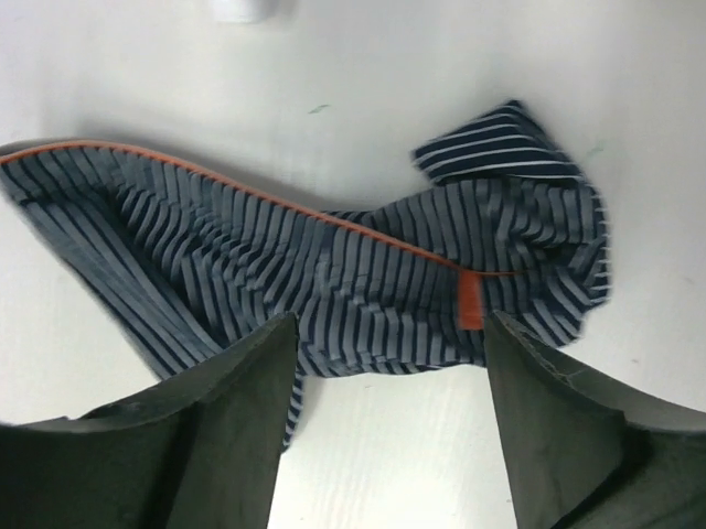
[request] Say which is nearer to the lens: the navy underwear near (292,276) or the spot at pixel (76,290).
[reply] The navy underwear near (292,276)
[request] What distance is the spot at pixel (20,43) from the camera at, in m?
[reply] 0.258 m
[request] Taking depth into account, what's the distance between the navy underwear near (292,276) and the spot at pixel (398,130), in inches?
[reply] 3.5 in
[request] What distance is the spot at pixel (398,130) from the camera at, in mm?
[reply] 236 mm
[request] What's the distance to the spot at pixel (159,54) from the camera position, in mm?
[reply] 247 mm
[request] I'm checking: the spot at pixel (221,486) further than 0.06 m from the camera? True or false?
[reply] True
